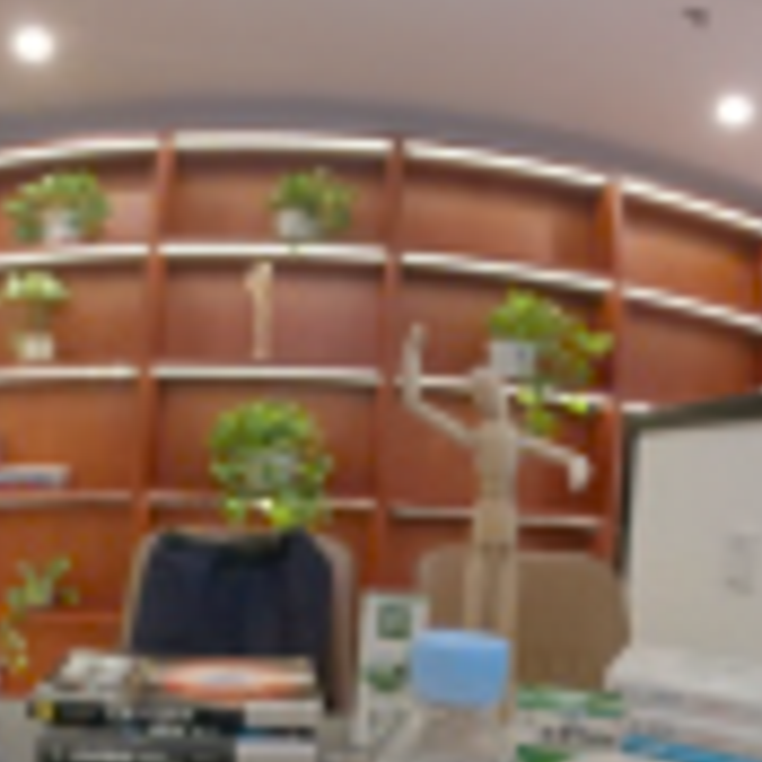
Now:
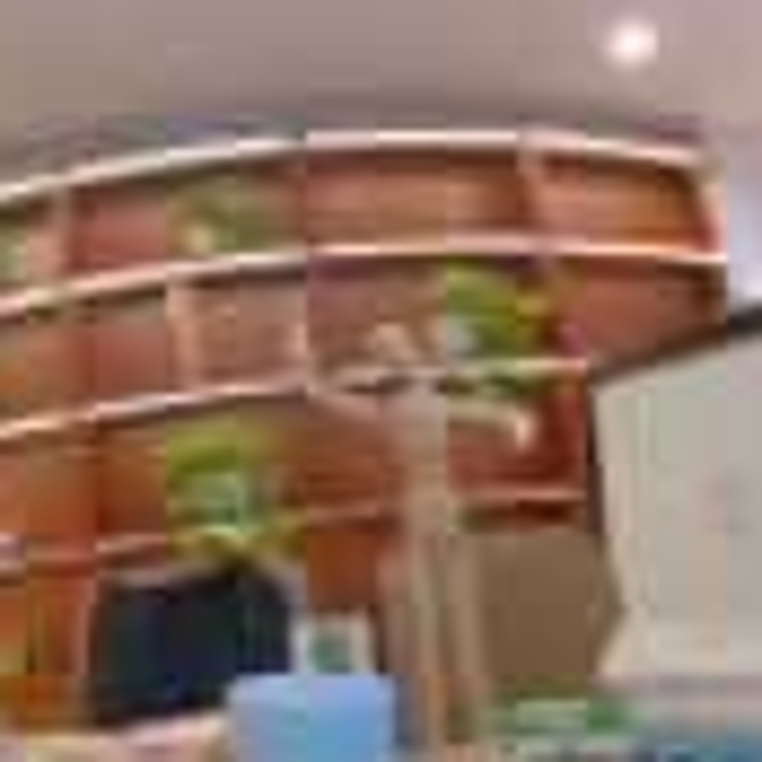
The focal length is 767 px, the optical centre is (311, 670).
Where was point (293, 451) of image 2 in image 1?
[343, 438]
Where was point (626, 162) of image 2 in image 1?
[705, 222]
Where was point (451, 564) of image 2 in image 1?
[501, 568]
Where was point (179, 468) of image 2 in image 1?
[234, 437]
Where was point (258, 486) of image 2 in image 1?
[306, 467]
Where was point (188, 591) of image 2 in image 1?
[242, 552]
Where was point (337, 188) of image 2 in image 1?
[428, 198]
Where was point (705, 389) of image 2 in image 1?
[738, 455]
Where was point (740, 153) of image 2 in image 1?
out of view
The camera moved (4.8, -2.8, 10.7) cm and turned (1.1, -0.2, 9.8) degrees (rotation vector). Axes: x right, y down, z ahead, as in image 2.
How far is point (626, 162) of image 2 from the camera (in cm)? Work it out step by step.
Match in image 1: (705, 222)
Lens distortion: too large to triangulate
Estimated depth ≈ 218.3 cm
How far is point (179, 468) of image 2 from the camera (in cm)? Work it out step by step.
Match in image 1: (234, 437)
Lens distortion: too large to triangulate
Estimated depth ≈ 225.7 cm
